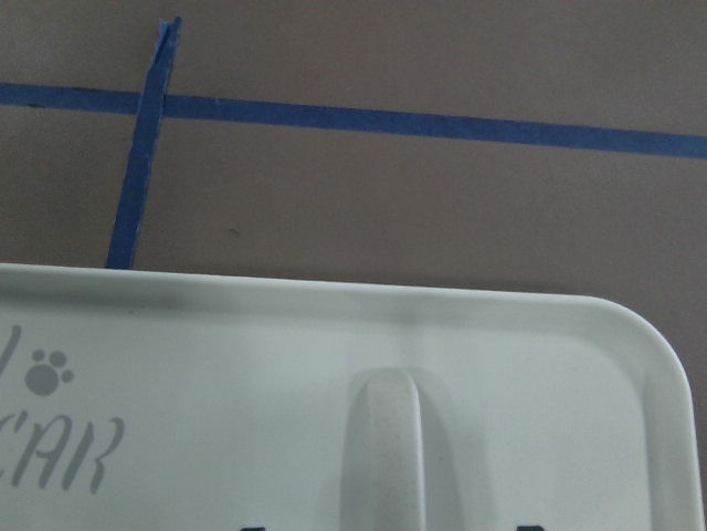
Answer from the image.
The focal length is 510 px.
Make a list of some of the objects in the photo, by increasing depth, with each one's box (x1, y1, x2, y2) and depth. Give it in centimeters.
- white tray: [0, 266, 704, 531]; 17.4 cm
- blue tape strip: [106, 18, 181, 269]; 20.5 cm
- blue tape strip: [165, 95, 707, 158]; 20.5 cm
- blue tape strip: [0, 83, 139, 114]; 20.6 cm

